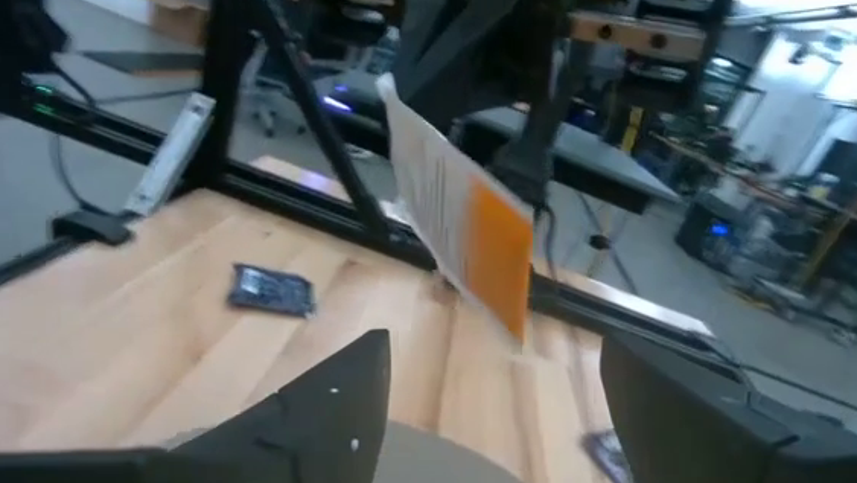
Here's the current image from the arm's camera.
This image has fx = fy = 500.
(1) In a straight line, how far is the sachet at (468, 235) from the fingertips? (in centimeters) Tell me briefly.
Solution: The distance separating the sachet at (468, 235) from the fingertips is 4.0 cm.
